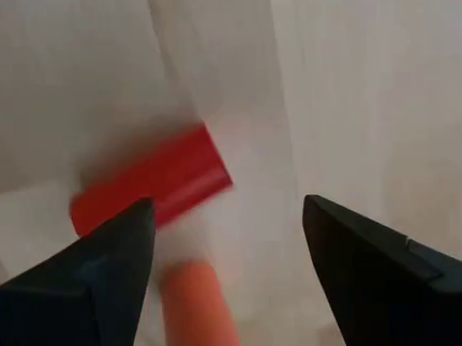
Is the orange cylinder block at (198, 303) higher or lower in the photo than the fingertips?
lower
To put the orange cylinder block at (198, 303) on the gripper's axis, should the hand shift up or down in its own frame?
down
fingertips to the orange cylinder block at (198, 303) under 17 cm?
yes
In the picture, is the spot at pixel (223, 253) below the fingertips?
yes
